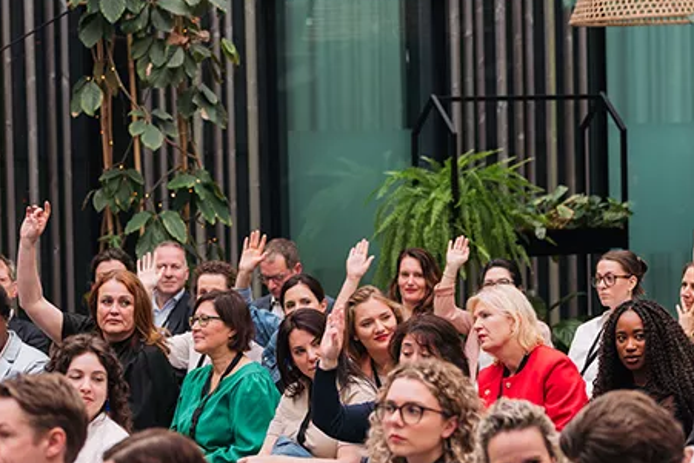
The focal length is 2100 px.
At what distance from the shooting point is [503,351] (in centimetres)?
709

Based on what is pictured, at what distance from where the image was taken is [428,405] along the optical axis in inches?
207

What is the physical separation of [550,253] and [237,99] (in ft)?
6.62

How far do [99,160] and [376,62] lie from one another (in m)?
1.84

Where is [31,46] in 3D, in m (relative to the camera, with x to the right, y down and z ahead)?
(-1.77, -1.03, 11.83)

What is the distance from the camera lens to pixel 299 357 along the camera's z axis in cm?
738

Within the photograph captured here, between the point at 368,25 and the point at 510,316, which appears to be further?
the point at 368,25

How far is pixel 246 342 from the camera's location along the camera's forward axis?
24.9ft

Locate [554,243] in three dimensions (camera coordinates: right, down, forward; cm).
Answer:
(118, 7, 1195)

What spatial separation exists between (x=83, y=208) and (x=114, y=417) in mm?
5231

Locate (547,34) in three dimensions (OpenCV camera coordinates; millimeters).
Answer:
(1215, -1196, 12797)

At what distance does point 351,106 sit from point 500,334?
564 cm

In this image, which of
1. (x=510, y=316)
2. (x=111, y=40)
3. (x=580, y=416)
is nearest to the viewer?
(x=580, y=416)

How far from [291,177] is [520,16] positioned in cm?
173

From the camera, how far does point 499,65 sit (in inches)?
501

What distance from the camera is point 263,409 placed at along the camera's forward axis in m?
7.48

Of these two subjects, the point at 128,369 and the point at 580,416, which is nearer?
the point at 580,416

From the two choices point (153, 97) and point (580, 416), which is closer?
point (580, 416)

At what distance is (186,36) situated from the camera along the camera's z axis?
1130cm

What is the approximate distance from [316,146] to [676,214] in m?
2.40

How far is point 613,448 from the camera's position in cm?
420

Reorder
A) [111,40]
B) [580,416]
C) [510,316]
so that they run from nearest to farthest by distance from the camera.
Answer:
[580,416] → [510,316] → [111,40]

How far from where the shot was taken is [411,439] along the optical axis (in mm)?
5254
